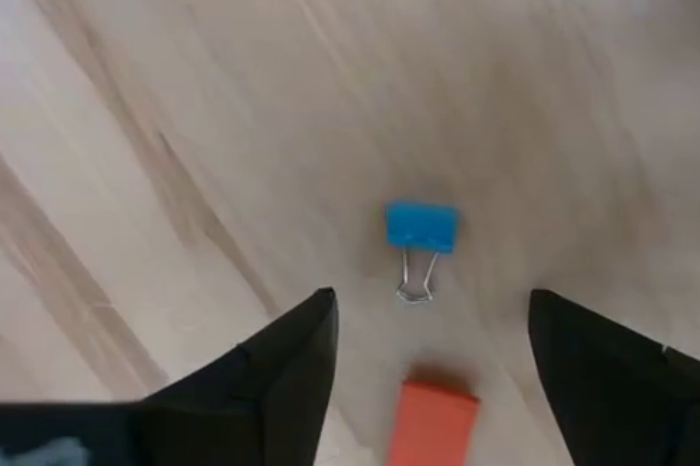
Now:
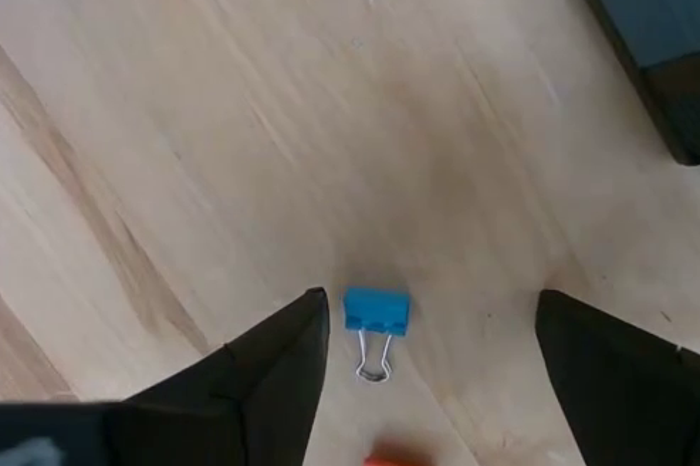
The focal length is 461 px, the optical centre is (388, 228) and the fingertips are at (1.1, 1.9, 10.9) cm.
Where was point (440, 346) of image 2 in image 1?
[488, 265]
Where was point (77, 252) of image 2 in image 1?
[115, 164]
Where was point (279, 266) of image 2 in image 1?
[319, 178]
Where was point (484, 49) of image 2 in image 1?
out of view
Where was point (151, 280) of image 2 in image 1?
[188, 194]
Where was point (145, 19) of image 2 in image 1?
out of view
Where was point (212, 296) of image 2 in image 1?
[251, 211]
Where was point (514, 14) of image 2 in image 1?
out of view
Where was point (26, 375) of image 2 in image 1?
[68, 288]
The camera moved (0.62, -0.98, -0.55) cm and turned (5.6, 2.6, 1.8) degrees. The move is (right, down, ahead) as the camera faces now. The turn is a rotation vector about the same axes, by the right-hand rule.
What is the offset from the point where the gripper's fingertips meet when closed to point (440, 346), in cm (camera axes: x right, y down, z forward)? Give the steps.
Same point in image 1: (488, 265)
Lens distortion: small
Without the rotation = (488, 265) rotated by (-5.6, -2.6, -1.8) degrees = (469, 307)
Disparity in y = 307 − 346 = -39 px
Pixels from centre = 307 − 228 = 79 px
Depth = (focal length × move down − pixels from centre × move ahead) / disparity = (461 × (-0.98) − 79 × (-0.55)) / (-39) = (-451.78 − (-43.45)) / (-39) = -408.33 / (-39) = 10.5 cm
Right of the camera = (x − centre x) × depth / focal length = (440 − 388) × 10.5 / 461 = 1.2 cm
Down from the camera = (y − centre y) × depth / focal length = (346 − 228) × 10.5 / 461 = 2.7 cm
From the fingertips = (right, down, depth) − fingertips = (1.2, 2.7, 10.5) − (1.1, 1.9, 10.9) = (0.1, 0.8, -0.4) cm
Between the fingers? yes
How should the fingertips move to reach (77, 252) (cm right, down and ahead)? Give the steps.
Same point in image 1: (115, 164)
Lens distortion: small
Without the rotation = (115, 164) rotated by (-5.6, -2.6, -1.8) degrees = (87, 217)
Disparity in y = 217 − 252 = -35 px
Pixels from centre = 217 − 228 = -11 px
Depth = (focal length × move down − pixels from centre × move ahead) / disparity = (461 × (-0.98) − (-11) × (-0.55)) / (-35) = (-451.78 − 6.05) / (-35) = -457.83 / (-35) = 13.1 cm
Right of the camera = (x − centre x) × depth / focal length = (77 − 388) × 13.1 / 461 = -8.8 cm
Down from the camera = (y − centre y) × depth / focal length = (252 − 228) × 13.1 / 461 = 0.7 cm
From the fingertips = (right, down, depth) − fingertips = (-8.8, 0.7, 13.1) − (1.1, 1.9, 10.9) = (-9.9, -1.2, 2.2) cm
Between the fingers? no
